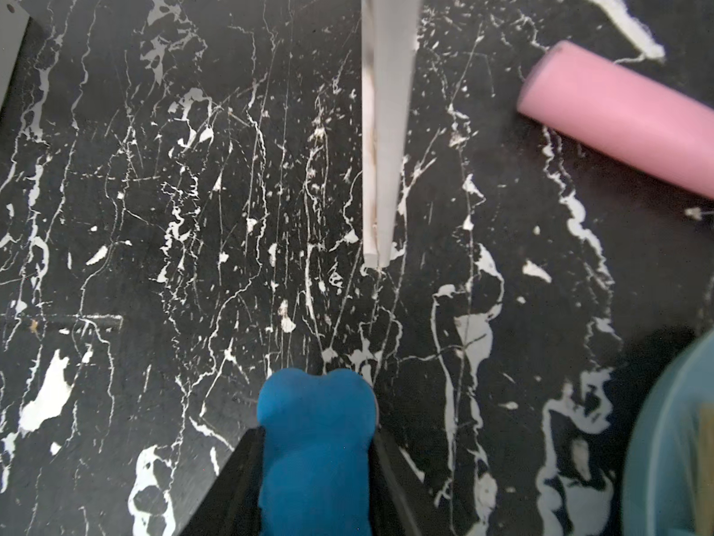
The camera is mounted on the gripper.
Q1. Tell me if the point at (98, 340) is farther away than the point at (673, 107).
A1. Yes

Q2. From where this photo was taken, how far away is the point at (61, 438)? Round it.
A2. 0.13 m

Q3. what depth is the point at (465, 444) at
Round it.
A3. 0.12 m

